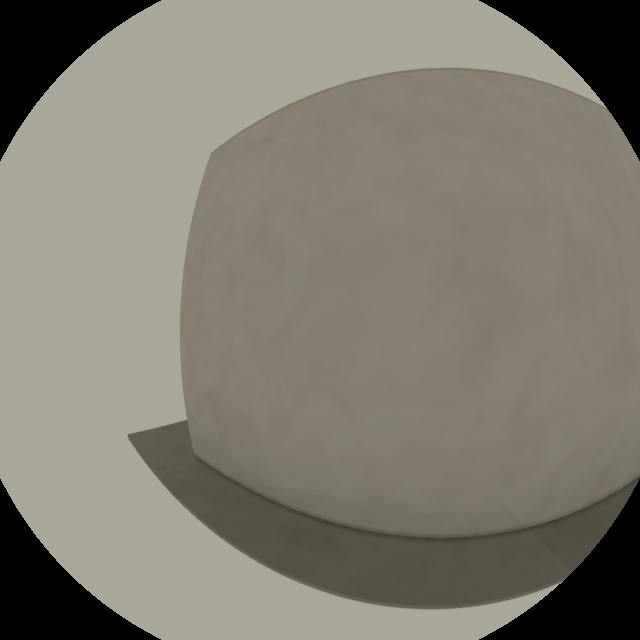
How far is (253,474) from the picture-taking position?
99.9 cm

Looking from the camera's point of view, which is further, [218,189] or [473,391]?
[218,189]

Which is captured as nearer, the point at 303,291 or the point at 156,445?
the point at 303,291

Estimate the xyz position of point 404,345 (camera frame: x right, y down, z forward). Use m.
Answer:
(0.293, 0.088, 0.703)

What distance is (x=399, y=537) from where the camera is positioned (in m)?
0.595

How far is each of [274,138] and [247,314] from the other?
1.205 meters

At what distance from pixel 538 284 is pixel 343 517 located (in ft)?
4.314

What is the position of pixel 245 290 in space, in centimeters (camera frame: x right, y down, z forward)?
(-38.1, -15.1, 105.0)

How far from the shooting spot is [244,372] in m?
1.029

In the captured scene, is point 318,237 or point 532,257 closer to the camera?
point 532,257

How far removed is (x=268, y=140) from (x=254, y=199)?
1.776ft

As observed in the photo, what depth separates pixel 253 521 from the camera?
28.97 inches

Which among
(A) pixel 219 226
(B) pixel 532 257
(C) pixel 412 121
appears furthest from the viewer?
(A) pixel 219 226

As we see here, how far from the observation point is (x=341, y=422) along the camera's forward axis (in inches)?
31.05

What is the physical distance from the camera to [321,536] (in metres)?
0.662

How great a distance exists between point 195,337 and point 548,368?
1829mm

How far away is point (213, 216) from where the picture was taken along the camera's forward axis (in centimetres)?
126.1

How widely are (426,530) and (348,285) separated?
1192 millimetres

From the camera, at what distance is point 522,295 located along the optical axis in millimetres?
509

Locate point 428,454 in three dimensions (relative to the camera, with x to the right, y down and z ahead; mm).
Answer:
(406, 504, 625)

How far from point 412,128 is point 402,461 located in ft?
4.865

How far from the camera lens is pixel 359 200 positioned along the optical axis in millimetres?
797

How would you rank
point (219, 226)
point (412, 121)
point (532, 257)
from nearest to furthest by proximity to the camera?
point (532, 257), point (412, 121), point (219, 226)
